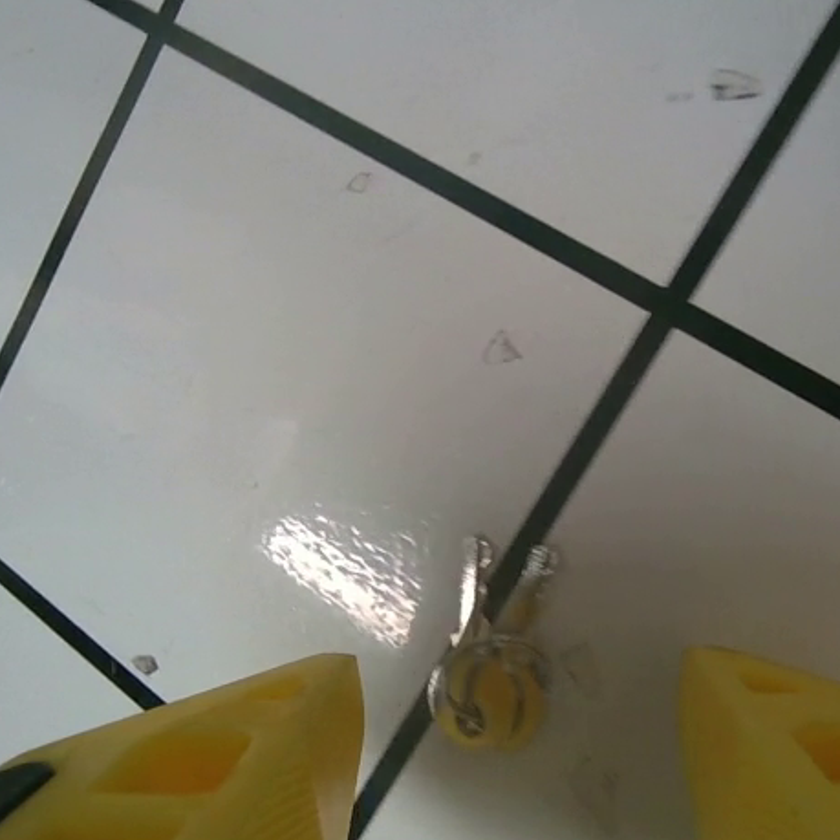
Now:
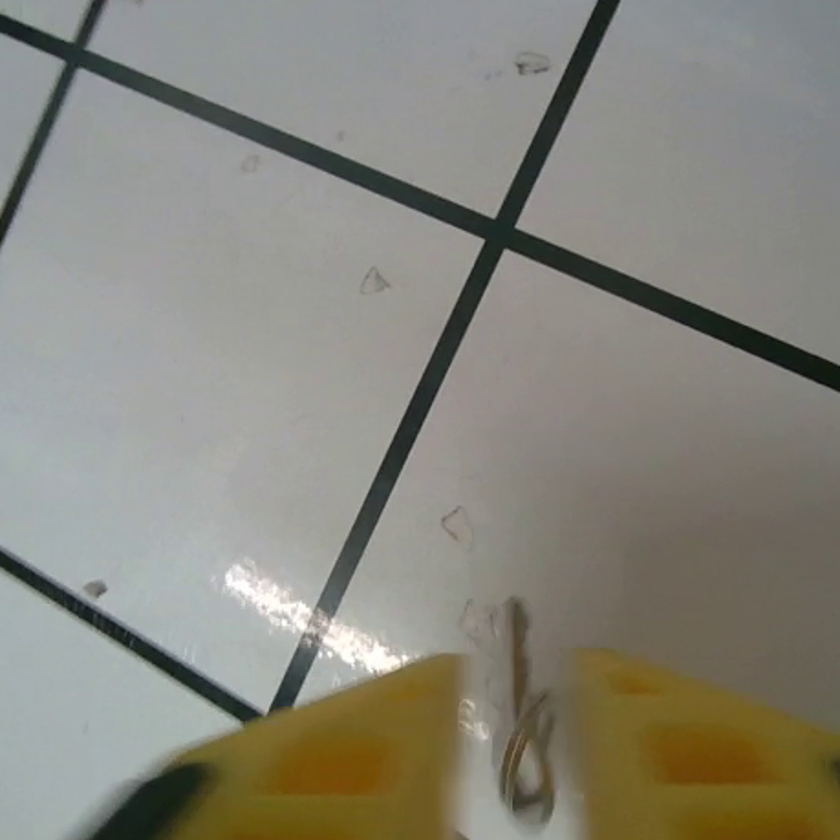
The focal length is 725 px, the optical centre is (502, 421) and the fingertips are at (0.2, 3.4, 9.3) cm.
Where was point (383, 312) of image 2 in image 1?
[508, 387]
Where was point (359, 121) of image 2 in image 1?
[501, 142]
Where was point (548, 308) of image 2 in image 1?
[722, 410]
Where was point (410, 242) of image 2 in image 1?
[553, 305]
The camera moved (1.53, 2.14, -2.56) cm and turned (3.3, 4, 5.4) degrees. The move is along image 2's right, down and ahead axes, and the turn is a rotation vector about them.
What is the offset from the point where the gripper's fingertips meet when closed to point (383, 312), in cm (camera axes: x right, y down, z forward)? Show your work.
Same point in image 1: (508, 387)
Lens distortion: small
With the camera's turn undone = (508, 387) rotated by (-3.3, -4, -5.4) degrees = (456, 431)
Disparity in y = 431 - 312 = 119 px
Pixels from centre = 431 - 421 = 10 px
Depth = (focal length * move down - pixels from centre * move ahead) / disparity = (725 * 2.14 - 10 * (-2.56)) / 119 = (1551.5 - (-25.6)) / 119 = 1577.1 / 119 = 13.3 cm
Right of the camera = (x - centre x) * depth / focal length = (383 - 502) * 13.3 / 725 = -2.2 cm
Down from the camera = (y - centre y) * depth / focal length = (312 - 421) * 13.3 / 725 = -2.0 cm
Offset = (right, down, depth) - fingertips = (-2.2, -2.0, 13.3) - (0.2, 3.4, 9.3) = (-2.4, -5.4, 4.0) cm
Would closing now pinch that exact spot? no
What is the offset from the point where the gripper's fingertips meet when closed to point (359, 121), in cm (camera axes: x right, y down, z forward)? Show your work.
Same point in image 1: (501, 142)
Lens distortion: small
With the camera's turn undone = (501, 142) rotated by (-3.3, -4, -5.4) degrees = (427, 192)
Disparity in y = 192 - 121 = 71 px
Pixels from centre = 192 - 421 = -229 px
Depth = (focal length * move down - pixels from centre * move ahead) / disparity = (725 * 2.14 - (-229) * (-2.56)) / 71 = (1551.5 - 586.24) / 71 = 965.26 / 71 = 13.6 cm
Right of the camera = (x - centre x) * depth / focal length = (359 - 502) * 13.6 / 725 = -2.7 cm
Down from the camera = (y - centre y) * depth / focal length = (121 - 421) * 13.6 / 725 = -5.6 cm
Offset = (right, down, depth) - fingertips = (-2.7, -5.6, 13.6) - (0.2, 3.4, 9.3) = (-2.9, -9.0, 4.3) cm
Would closing now pinch that exact spot? no
